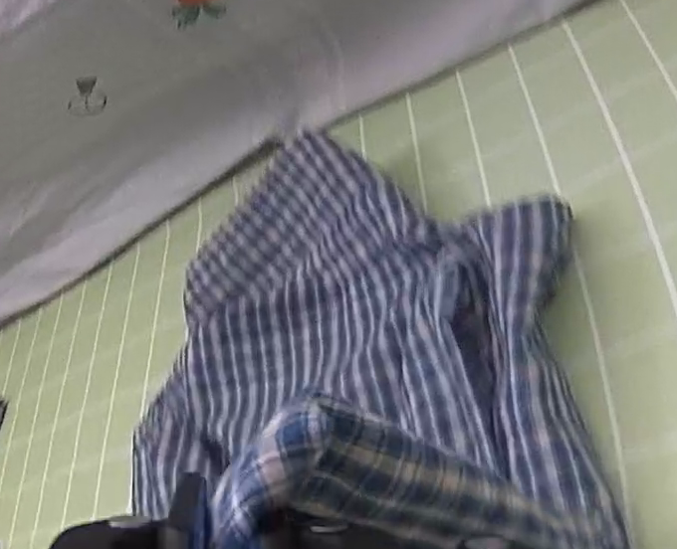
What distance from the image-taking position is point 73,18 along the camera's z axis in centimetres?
41.1

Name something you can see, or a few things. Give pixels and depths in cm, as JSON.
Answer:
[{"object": "blue-and-white checked garment", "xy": [374, 313], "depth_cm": 37.1}]

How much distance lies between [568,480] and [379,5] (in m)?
0.31

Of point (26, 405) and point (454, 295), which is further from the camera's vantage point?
point (26, 405)

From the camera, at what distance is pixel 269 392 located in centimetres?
40.3

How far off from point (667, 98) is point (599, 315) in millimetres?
121

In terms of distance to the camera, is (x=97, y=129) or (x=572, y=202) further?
(x=97, y=129)

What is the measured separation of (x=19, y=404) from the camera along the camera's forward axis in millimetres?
620

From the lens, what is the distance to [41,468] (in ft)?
1.76

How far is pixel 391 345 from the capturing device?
349 mm

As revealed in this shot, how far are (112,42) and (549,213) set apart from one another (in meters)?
0.29

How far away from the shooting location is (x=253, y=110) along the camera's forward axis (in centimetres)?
51.6

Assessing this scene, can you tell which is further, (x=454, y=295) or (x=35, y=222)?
(x=35, y=222)

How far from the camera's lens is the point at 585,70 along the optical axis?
0.39 m

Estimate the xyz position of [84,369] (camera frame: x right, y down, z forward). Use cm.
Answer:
(-20.4, 7.7, 57.1)

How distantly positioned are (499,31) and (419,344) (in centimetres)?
21.8

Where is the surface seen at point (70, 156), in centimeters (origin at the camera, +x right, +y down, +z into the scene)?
(-21.0, -9.5, 55.5)

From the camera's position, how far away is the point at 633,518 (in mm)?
257
